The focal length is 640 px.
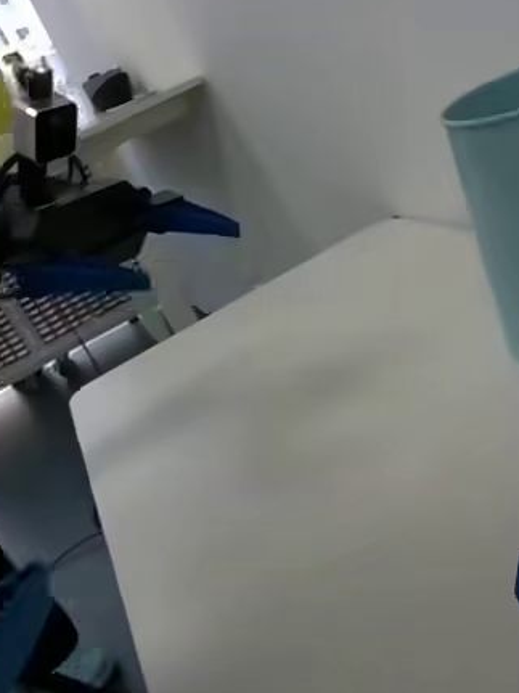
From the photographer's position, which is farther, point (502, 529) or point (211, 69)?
point (211, 69)

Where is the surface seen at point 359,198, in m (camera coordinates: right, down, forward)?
(0.174, -0.256, 1.119)

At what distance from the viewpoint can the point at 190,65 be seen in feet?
4.932

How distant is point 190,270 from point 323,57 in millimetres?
1416

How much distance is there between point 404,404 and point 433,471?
4.10 inches

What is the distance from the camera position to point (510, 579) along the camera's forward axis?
14.48 inches

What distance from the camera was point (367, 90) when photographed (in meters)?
0.955

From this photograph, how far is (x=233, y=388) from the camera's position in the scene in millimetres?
740

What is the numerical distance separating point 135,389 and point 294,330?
23.0 cm

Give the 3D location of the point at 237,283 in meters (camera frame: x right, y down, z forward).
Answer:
(-0.068, -0.189, 1.970)

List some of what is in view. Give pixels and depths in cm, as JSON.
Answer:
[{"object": "ledge", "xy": [142, 103], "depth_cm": 153.1}]

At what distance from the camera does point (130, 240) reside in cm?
53.1

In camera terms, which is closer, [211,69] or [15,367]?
[211,69]

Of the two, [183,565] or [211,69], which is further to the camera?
[211,69]

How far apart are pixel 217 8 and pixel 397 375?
94.8 cm

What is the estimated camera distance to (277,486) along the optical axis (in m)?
0.543

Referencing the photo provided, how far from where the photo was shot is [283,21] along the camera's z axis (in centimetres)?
106.8

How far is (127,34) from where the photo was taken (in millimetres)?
1796
